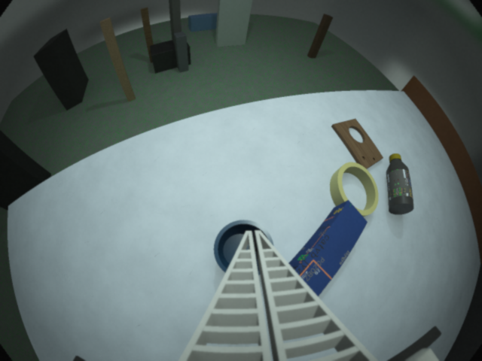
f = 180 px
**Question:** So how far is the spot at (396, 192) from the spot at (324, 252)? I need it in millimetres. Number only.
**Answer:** 201

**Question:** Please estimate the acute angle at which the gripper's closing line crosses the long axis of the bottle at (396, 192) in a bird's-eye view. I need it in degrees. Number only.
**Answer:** 71

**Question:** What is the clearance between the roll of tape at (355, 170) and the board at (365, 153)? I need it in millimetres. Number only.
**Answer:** 14

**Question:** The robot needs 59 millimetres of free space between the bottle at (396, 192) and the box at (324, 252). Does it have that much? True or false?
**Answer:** true

